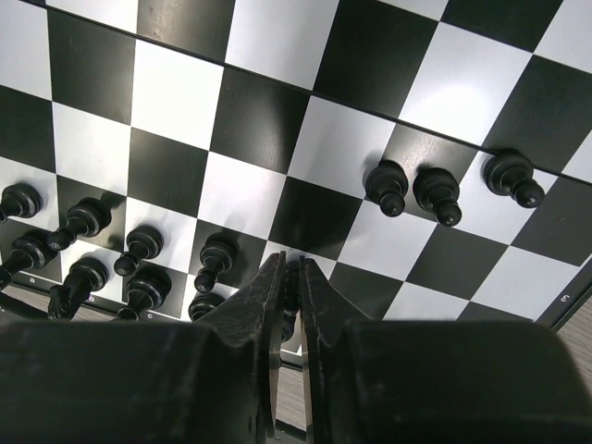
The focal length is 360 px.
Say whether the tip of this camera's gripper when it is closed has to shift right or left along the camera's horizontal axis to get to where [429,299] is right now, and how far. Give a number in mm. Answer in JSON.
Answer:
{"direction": "right", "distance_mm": 62}

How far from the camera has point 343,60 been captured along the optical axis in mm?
119

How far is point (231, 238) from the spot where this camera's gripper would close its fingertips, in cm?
2.9

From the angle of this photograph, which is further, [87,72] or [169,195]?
[169,195]

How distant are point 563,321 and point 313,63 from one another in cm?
15.6

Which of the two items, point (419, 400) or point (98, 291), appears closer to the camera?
point (419, 400)

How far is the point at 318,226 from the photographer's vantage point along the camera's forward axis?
0.150m

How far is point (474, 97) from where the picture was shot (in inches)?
4.72

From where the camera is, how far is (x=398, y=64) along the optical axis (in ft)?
0.385

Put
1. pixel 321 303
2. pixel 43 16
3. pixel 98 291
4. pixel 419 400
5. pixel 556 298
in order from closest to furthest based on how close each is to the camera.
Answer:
pixel 419 400
pixel 321 303
pixel 43 16
pixel 556 298
pixel 98 291

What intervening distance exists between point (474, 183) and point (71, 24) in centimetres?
15.3

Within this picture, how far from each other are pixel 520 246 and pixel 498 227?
14 mm

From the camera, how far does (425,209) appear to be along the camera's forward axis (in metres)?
0.132

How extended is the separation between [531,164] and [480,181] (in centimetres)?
1.7

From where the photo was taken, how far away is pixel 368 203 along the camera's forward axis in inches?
5.61

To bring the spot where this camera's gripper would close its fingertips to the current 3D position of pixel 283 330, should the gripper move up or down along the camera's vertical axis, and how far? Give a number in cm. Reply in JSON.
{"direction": "down", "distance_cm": 3.4}

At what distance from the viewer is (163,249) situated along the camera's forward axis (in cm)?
16.5

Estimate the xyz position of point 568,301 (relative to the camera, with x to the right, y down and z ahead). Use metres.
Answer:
(0.118, 0.035, 0.156)

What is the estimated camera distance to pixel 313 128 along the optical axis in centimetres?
13.0

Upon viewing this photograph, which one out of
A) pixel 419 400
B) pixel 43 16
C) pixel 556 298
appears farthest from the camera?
pixel 556 298

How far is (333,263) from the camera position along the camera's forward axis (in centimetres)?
15.8

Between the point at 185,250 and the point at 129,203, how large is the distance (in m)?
0.031

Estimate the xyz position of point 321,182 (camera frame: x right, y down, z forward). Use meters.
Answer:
(0.009, -0.015, 0.140)

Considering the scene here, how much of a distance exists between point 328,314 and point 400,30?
0.090 metres

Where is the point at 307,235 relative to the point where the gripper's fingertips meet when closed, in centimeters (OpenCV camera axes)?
(0.7, -1.2, 0.3)

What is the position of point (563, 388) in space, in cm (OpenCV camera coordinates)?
(2.3, 1.4, 3.1)

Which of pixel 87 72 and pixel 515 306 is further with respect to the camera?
pixel 515 306
